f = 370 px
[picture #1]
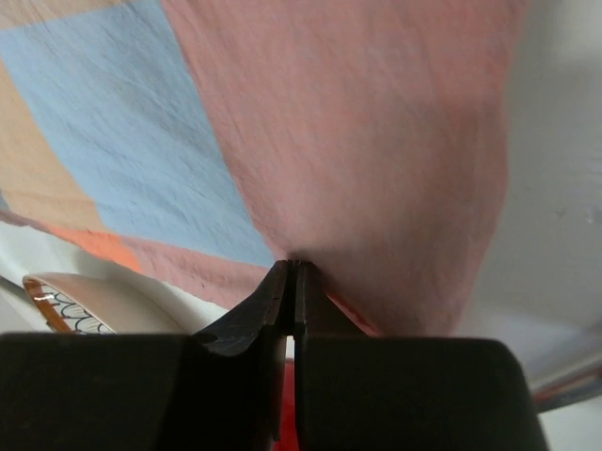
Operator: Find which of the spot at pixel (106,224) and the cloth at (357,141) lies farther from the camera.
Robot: The spot at pixel (106,224)
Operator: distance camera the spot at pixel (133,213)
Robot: 18.9cm
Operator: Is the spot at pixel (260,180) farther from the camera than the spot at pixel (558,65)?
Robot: Yes
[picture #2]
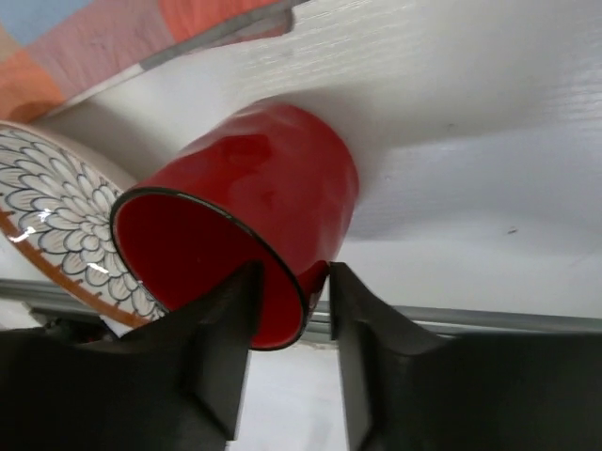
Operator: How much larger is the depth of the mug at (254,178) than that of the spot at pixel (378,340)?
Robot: 5.3cm
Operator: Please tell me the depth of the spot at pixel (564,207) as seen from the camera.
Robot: 15.8cm
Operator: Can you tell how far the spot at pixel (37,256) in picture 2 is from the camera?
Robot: 33.1cm
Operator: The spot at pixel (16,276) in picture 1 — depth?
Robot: 53.0cm
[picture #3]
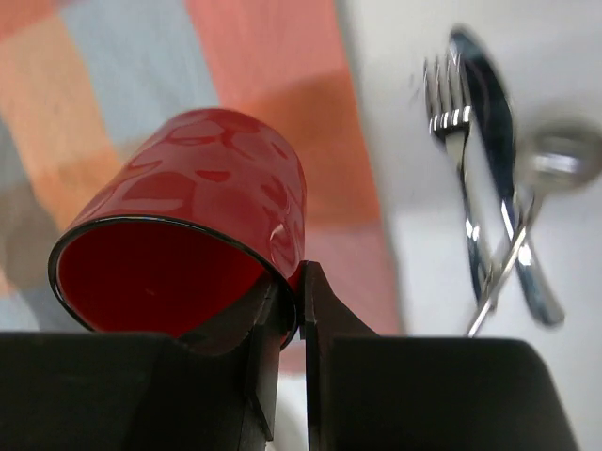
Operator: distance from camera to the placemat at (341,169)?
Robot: 26.5cm
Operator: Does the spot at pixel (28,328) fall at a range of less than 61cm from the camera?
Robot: Yes
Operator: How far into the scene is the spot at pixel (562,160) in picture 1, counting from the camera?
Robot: 7.9cm
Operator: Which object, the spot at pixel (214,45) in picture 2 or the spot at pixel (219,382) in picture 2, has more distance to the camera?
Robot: The spot at pixel (214,45) in picture 2
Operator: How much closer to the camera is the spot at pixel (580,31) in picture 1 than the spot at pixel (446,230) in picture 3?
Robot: 20.7cm
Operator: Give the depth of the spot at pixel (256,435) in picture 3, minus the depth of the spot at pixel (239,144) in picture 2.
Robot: -6.0cm
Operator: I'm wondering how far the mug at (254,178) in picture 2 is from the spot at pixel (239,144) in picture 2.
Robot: 1.9cm
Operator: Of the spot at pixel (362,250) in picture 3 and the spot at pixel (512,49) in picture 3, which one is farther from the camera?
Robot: The spot at pixel (362,250) in picture 3
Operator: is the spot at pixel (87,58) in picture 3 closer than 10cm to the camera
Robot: No
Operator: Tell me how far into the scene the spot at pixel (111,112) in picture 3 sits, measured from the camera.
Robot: 29.3cm
